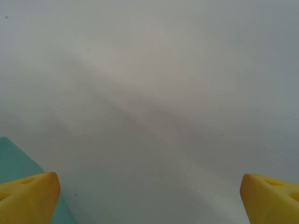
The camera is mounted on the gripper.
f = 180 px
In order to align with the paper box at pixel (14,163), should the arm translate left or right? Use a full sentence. The lateral correction needed for the paper box at pixel (14,163) is to the left.
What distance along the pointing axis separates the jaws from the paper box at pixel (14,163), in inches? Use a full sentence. The along-axis distance from the fingertips to the paper box at pixel (14,163) works out to 3.6 in.
